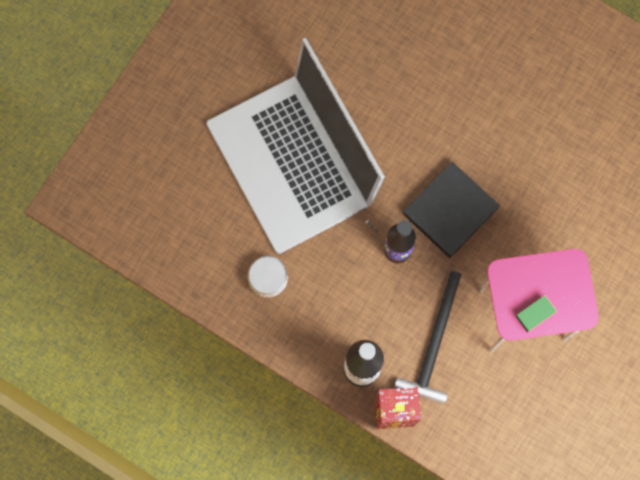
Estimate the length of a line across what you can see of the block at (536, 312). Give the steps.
Real size ≈ 7.3 cm
Edges: (521, 324), (551, 303)
Apparent size = sqrt((551 - 521)^2 + (324 - 303)^2) = 37 px
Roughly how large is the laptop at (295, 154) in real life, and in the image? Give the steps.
Real size ≈ 33.8 cm
Edges: (261, 93), (335, 224)
Apparent size = sqrt((335 - 261)^2 + (224 - 93)^2) = 150 px
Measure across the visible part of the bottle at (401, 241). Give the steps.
Real size ≈ 5.6 cm
Edges: (387, 237), (413, 246)
Apparent size = sqrt((413 - 387)^2 + (246 - 237)^2) = 28 px
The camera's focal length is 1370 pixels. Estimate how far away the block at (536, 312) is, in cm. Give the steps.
Depth = focal length * real size / apparent size = 1370 * 7.3 / 37 = 270.3 cm
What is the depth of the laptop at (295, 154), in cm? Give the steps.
Depth = focal length * real size / apparent size = 1370 * 33.8 / 150 = 308.7 cm
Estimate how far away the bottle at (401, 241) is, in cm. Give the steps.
Depth = focal length * real size / apparent size = 1370 * 5.6 / 28 = 274.0 cm
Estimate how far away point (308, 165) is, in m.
3.005
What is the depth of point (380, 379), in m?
2.922
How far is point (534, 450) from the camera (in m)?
2.893
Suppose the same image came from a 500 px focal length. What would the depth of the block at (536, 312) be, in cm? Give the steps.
Depth = focal length * real size / apparent size = 500 * 7.3 / 37 = 98.6 cm
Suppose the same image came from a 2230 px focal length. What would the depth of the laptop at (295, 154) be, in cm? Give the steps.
Depth = focal length * real size / apparent size = 2230 * 33.8 / 150 = 502.5 cm
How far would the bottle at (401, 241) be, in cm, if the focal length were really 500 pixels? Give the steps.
Depth = focal length * real size / apparent size = 500 * 5.6 / 28 = 100.0 cm
